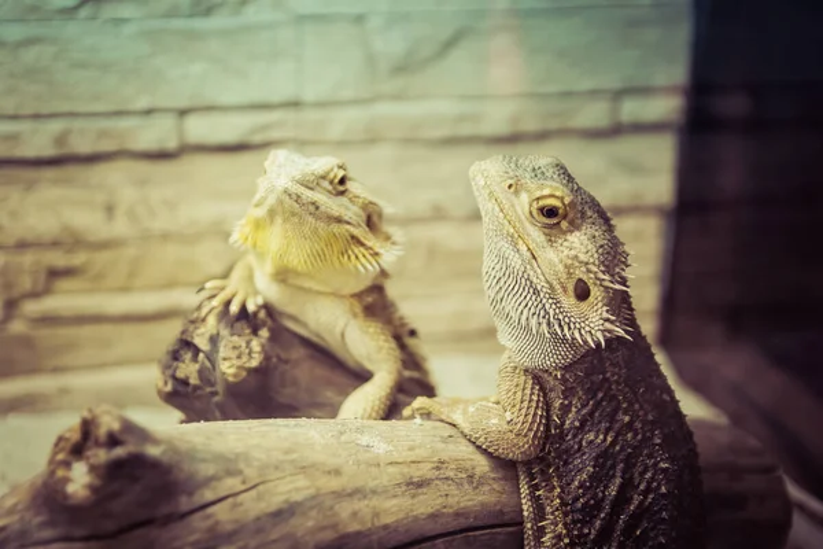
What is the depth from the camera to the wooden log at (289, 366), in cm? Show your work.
Edge pixels: (157, 385), (432, 385)
True span across the view: about 8.9 cm
Span in pixels = 432 - 157 = 275 px
Focal length: about 960 px
Depth = focal length * true span / span in pixels = 960 * 8.9 / 275 = 31.1 cm
